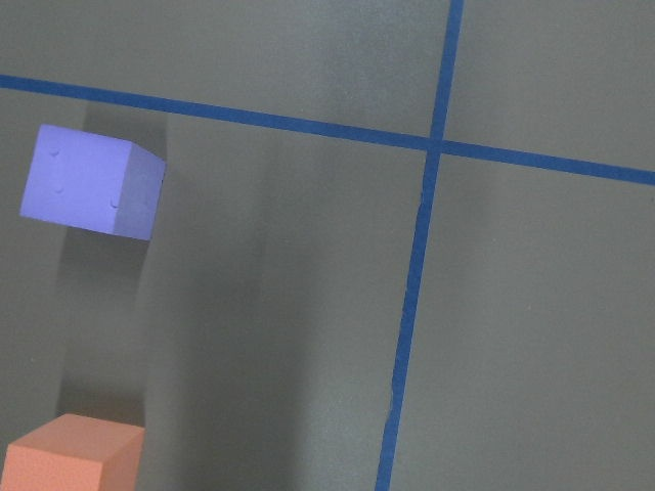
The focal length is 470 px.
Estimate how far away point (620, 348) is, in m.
0.346
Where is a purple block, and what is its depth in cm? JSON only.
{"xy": [92, 181], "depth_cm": 29.7}
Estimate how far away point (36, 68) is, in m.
0.364
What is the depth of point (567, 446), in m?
0.344
